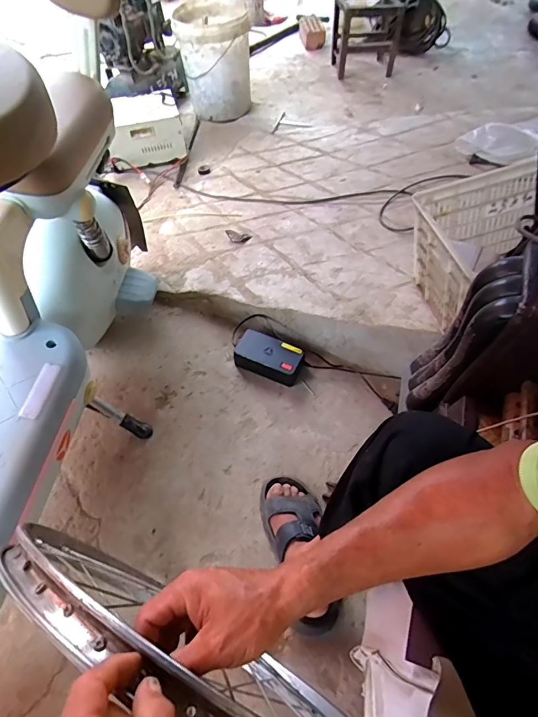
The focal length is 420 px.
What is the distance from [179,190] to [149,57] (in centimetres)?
66.9

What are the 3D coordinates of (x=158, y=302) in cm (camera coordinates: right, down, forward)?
(-31.3, -15.8, 118.3)

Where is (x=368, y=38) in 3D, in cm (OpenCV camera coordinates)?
(49.3, -158.3, 207.1)

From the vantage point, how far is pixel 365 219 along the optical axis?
1.229 meters

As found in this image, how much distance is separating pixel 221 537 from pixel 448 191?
0.863 meters

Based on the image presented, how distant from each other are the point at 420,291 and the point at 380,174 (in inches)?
22.48

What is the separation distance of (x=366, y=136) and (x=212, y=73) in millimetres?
673

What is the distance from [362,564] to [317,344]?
30.52 inches

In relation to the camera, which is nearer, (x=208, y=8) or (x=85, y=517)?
(x=85, y=517)

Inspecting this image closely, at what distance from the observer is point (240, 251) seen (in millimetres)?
1221

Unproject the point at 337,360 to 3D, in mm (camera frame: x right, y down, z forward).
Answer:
(181, 5, 1099)

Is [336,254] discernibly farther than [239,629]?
Yes

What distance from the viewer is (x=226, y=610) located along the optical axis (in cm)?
32.1

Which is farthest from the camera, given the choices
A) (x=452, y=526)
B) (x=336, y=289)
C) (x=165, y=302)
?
(x=165, y=302)

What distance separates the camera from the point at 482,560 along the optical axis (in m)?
0.350

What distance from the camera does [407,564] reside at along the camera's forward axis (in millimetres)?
355

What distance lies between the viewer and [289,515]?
0.801 meters

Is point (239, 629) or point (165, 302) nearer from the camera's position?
point (239, 629)

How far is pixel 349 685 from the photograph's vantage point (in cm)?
70.3

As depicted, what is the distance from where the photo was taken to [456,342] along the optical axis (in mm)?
669

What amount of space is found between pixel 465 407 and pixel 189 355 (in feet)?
2.203

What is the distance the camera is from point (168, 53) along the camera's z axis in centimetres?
179.8

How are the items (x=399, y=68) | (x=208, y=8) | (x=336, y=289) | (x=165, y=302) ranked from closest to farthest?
(x=336, y=289)
(x=165, y=302)
(x=208, y=8)
(x=399, y=68)
